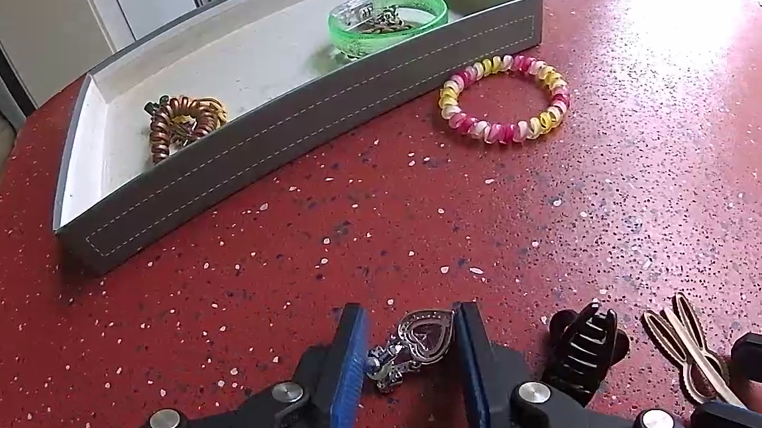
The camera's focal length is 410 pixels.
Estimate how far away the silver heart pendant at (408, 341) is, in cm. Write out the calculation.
Physical size: about 1.6 cm
Opposite edges: (396, 328), (429, 365)
Size in pixels = sqrt((429 - 396)^2 + (365 - 328)^2) = 50 px
Depth = focal length * physical size / size in pixels = 410 * 1.6 / 50 = 13.1 cm
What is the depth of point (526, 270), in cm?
14.1
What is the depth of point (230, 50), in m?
0.284
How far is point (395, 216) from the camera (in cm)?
16.3
